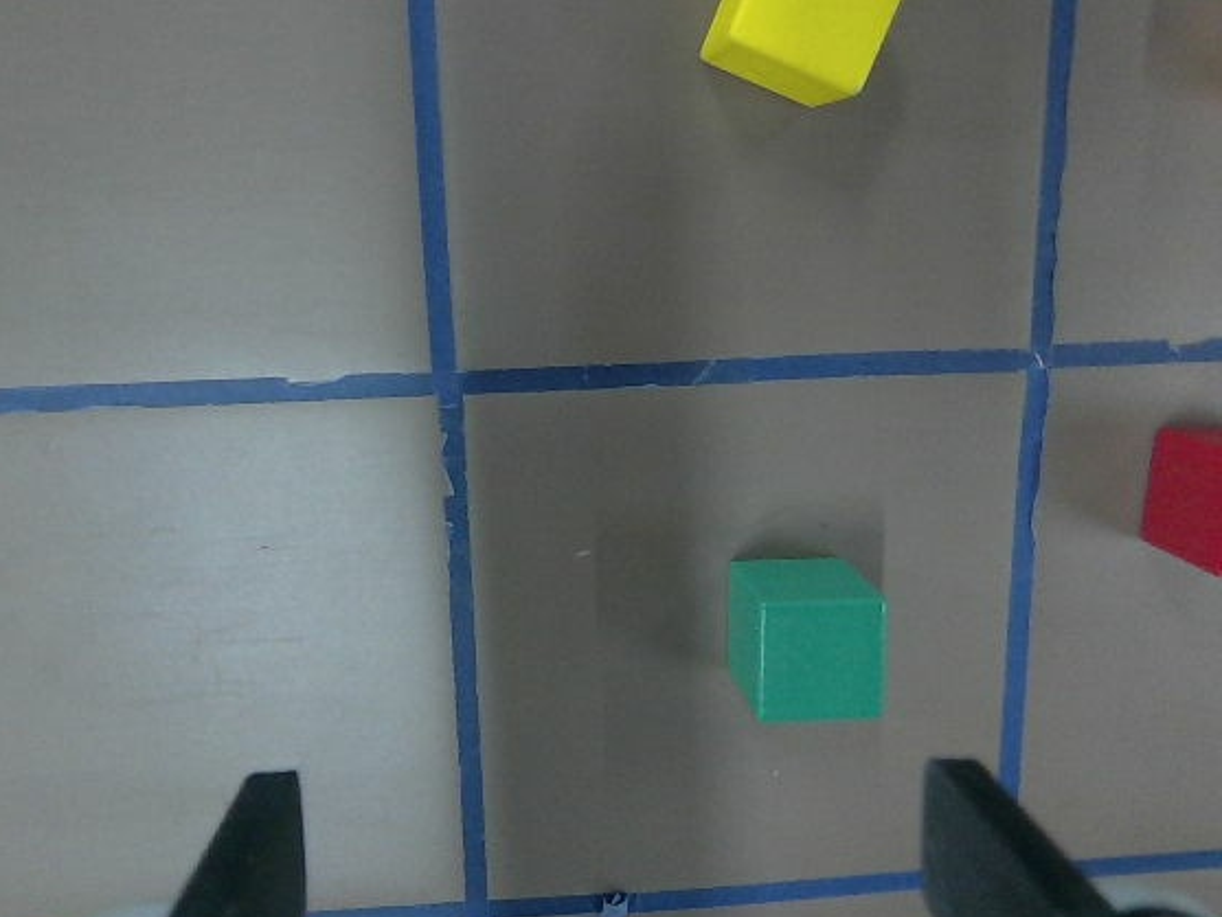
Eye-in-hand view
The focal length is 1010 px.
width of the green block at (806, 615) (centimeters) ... 6
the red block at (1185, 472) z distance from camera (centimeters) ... 41
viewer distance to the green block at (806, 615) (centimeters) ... 38
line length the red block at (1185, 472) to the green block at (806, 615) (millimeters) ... 173
